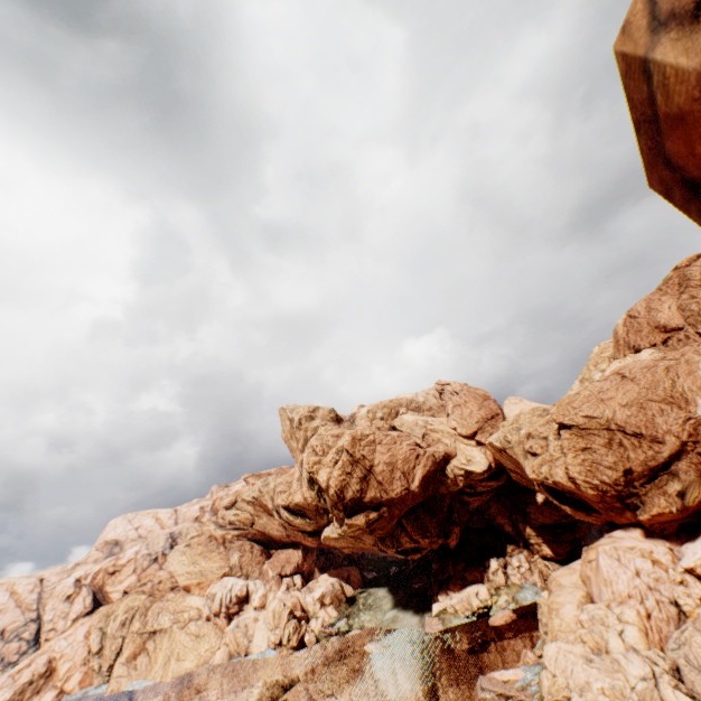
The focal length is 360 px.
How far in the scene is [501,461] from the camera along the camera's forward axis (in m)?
62.2

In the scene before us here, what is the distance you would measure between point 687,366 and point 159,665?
102531mm

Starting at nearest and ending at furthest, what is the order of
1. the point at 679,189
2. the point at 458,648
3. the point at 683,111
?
the point at 683,111 < the point at 679,189 < the point at 458,648

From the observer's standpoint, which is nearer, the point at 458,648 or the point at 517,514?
the point at 458,648

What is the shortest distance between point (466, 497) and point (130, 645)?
254 feet

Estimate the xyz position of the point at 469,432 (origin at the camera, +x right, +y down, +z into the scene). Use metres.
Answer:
(22.26, 15.30, 66.39)

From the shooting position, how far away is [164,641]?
3030 inches

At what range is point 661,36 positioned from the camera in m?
2.04

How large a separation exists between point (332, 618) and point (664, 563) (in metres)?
62.3

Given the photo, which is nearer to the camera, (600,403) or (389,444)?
(600,403)

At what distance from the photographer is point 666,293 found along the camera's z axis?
4639cm

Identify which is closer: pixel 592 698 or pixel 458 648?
pixel 592 698

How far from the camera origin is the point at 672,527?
3572 centimetres

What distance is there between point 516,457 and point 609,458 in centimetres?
1635

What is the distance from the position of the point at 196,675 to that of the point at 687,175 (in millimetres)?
94975

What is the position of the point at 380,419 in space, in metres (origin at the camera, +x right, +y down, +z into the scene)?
(6.23, 14.23, 73.91)

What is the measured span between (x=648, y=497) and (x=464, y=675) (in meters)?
29.0

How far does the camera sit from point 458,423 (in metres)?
68.8

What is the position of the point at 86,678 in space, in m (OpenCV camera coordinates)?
(-57.90, 72.03, 78.40)

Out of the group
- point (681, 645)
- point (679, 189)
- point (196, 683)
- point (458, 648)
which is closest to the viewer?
point (679, 189)

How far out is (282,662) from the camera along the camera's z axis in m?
61.8

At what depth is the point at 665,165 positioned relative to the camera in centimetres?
236

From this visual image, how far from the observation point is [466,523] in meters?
75.6
